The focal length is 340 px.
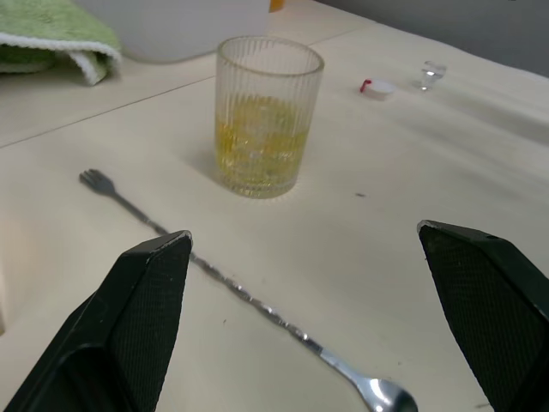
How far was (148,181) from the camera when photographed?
0.249m

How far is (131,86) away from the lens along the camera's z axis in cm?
35.4

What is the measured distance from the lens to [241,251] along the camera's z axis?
21.1 cm

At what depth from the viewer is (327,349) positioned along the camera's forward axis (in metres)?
0.171

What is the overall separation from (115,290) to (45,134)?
271mm

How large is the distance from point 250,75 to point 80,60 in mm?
217

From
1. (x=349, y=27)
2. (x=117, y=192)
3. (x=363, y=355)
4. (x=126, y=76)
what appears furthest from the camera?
(x=349, y=27)

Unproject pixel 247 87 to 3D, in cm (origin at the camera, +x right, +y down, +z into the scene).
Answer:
(-1.6, -7.1, 20.5)

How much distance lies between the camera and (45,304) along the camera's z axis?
0.169m

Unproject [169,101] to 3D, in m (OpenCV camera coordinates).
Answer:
(-0.105, -0.104, 0.341)

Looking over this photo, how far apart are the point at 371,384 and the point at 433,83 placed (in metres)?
0.414

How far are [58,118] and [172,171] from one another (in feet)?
0.409

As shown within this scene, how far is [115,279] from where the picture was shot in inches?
2.68

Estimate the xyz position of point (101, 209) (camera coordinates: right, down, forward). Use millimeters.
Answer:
(-113, 3, 222)

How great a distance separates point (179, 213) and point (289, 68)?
130 millimetres

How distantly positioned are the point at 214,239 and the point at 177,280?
12.7cm

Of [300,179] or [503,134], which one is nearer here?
[300,179]

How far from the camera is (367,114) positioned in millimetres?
376

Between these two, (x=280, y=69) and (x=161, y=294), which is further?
(x=280, y=69)

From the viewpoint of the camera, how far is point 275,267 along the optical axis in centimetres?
20.6

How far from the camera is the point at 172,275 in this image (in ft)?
0.282

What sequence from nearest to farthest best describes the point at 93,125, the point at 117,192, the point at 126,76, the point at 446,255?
1. the point at 446,255
2. the point at 117,192
3. the point at 93,125
4. the point at 126,76

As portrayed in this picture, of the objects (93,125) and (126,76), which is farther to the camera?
(126,76)
